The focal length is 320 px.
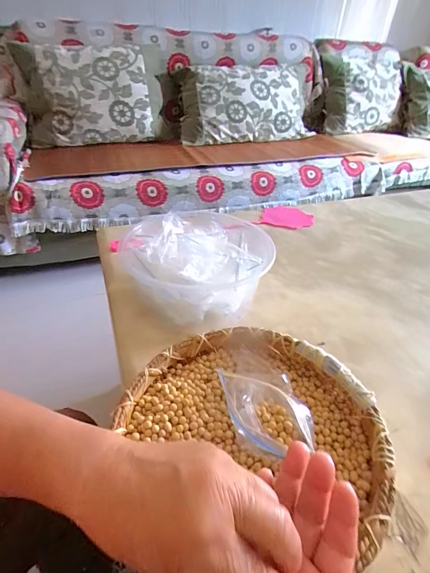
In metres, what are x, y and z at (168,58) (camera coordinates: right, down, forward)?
(-0.212, -1.046, 1.478)

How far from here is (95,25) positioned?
1253 millimetres

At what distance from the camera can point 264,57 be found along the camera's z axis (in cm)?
162.5

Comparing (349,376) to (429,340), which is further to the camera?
(429,340)

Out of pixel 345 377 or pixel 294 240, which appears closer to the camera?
pixel 345 377

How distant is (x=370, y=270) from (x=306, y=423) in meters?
0.391

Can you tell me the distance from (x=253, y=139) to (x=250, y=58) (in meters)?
0.439

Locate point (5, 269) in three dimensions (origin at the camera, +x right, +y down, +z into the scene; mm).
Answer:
(-866, -68, 1331)

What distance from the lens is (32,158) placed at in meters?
1.498

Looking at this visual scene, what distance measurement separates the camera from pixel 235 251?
1.686ft

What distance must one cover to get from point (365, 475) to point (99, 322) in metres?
1.253

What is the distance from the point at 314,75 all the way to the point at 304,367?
1904mm

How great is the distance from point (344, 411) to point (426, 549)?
12.3 cm

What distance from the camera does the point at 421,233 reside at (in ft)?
2.373

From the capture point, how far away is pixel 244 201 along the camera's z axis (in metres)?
1.392

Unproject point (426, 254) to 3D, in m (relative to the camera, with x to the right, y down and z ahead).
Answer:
(0.435, -0.066, 0.663)

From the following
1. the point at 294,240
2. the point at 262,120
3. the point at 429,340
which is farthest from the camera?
the point at 262,120

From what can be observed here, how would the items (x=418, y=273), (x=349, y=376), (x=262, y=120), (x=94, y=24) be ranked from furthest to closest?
1. (x=262, y=120)
2. (x=94, y=24)
3. (x=418, y=273)
4. (x=349, y=376)

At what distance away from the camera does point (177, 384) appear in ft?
1.126

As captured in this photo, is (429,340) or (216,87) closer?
(429,340)

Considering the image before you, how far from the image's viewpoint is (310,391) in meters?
0.347

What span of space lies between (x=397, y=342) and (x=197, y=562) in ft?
1.377

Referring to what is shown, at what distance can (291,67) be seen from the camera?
1665 mm
